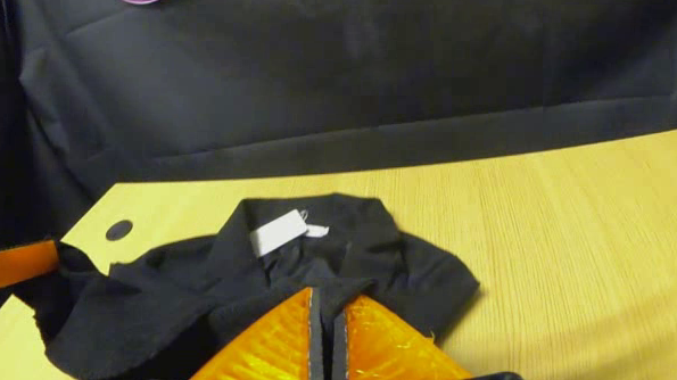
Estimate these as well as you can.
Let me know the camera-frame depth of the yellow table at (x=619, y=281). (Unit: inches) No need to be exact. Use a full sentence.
The camera is separated from the yellow table at (x=619, y=281) by 9 inches.

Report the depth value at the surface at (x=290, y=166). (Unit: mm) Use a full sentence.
From where the picture was taken, the surface at (x=290, y=166) is about 712 millimeters away.

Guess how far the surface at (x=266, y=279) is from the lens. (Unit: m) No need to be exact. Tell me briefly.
The surface at (x=266, y=279) is at a depth of 0.35 meters.

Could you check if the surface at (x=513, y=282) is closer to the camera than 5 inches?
no

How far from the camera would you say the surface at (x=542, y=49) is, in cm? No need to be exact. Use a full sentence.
In camera coordinates, the surface at (x=542, y=49) has a depth of 49 centimeters.

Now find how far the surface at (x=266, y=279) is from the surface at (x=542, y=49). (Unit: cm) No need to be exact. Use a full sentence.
The 3D distance between the surface at (x=542, y=49) and the surface at (x=266, y=279) comes to 54 centimeters.

